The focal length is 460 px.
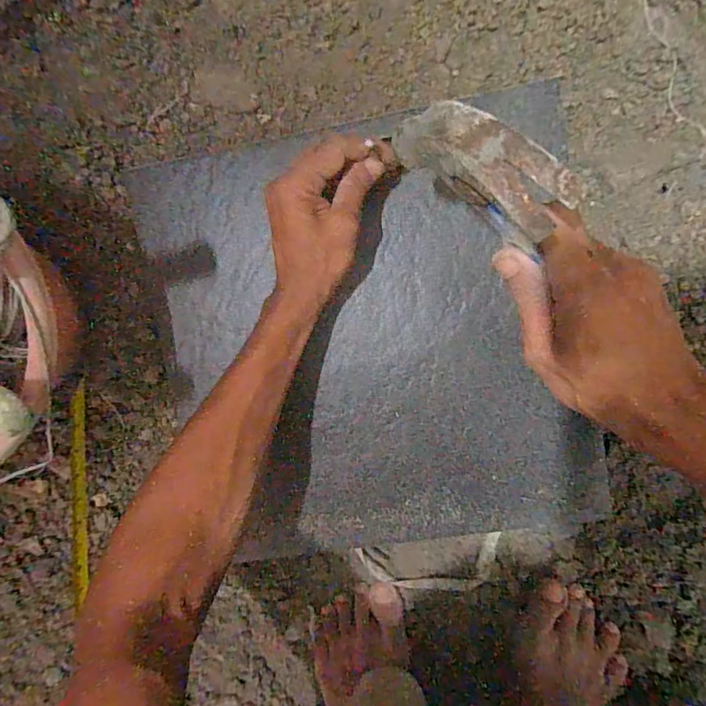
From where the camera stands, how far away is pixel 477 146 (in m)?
0.204

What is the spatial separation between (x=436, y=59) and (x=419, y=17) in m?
0.037

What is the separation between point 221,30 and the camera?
402 mm

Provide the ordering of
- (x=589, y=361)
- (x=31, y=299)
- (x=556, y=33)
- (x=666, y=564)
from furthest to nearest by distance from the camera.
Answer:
1. (x=666, y=564)
2. (x=556, y=33)
3. (x=31, y=299)
4. (x=589, y=361)

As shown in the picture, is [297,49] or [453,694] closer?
[297,49]

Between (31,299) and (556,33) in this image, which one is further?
(556,33)

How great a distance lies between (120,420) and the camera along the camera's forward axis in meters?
0.467

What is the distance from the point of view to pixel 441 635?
46.7cm

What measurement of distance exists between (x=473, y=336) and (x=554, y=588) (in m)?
0.261

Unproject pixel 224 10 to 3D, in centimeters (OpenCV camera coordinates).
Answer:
(-11.2, -30.0, 39.8)

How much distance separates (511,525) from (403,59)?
44.2 centimetres

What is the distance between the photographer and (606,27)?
15.13 inches

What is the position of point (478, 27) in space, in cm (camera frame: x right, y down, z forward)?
(10.9, -28.3, 39.5)

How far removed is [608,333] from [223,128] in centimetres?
36.6

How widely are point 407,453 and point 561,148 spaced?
0.307 metres

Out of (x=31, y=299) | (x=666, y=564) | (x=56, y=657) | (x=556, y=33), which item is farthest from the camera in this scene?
(x=56, y=657)

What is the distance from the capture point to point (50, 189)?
424 mm

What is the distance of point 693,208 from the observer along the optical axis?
0.415m

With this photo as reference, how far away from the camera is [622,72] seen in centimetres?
39.1

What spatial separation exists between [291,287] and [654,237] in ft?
1.102

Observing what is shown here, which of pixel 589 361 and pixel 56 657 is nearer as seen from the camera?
pixel 589 361

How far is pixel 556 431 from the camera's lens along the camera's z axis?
1.373 feet

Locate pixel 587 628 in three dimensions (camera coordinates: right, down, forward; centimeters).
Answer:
(22.5, 26.4, 43.7)
